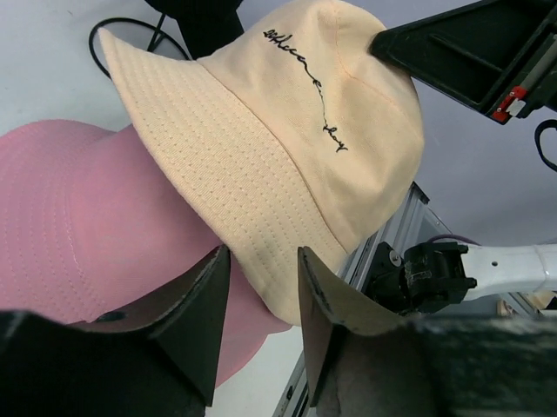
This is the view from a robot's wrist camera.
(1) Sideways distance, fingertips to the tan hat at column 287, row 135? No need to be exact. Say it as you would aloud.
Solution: One centimetre right.
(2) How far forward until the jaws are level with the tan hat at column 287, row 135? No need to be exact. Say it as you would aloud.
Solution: Six centimetres.
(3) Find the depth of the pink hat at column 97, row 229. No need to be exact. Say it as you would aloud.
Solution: Eighteen centimetres.
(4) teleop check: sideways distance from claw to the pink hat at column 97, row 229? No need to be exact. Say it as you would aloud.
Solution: Nine centimetres left.
